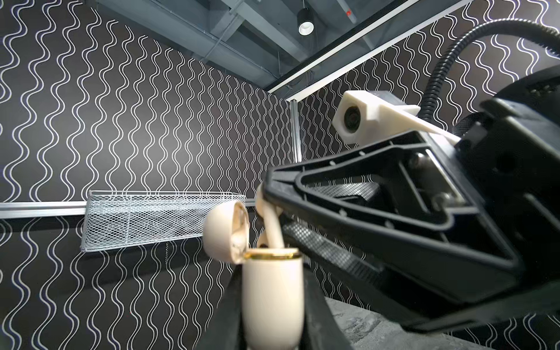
Prompt: How far is the case at <272, 296> from where the picture was taken in mm?
Response: 60 millimetres

Prompt: How far is the surface at <119, 171> from where the picture was taken in mm?
Response: 554 millimetres

Prompt: How far is the surface at <223, 80> from where the picture was taken in mm?
Response: 872 millimetres

Prompt: How far is the surface at <351, 309> from where the picture was taken in mm?
Response: 736 millimetres

Prompt: How far is the surface at <199, 170> from where the picture was taken in mm?
Response: 718 millimetres

Prompt: How far is the surface at <339, 235> from where the picture was taken in mm?
Response: 74 millimetres

Prompt: how far between the case at <272, 296> and the surface at <372, 316>
(Unit: mm)
Response: 844 millimetres

Prompt: Give the depth of the surface at <372, 316> relative to the camera. (Unit: mm)
Response: 682 millimetres

